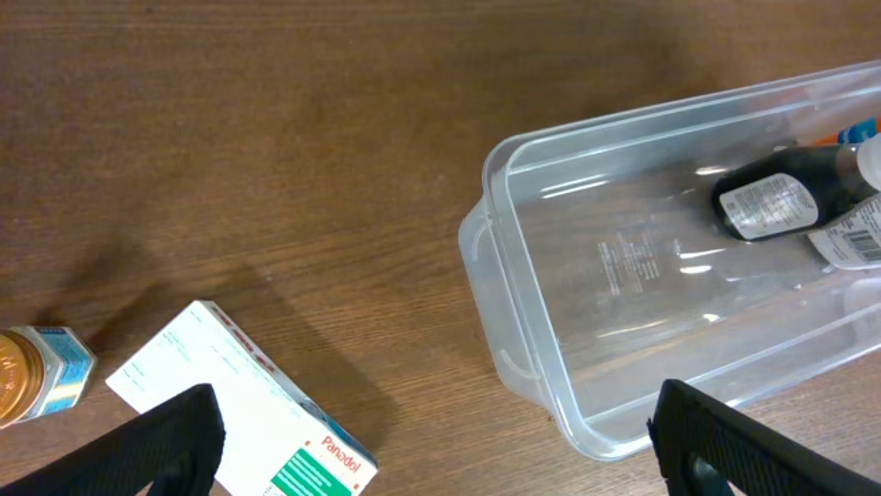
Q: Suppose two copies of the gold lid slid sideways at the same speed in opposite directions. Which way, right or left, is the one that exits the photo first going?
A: Left.
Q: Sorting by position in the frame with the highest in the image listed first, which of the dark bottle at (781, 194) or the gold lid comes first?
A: The dark bottle.
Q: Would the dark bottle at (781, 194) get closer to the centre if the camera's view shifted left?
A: No.
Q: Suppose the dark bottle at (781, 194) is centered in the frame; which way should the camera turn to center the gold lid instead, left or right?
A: Left.
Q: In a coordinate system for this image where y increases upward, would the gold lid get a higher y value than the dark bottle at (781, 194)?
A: No.
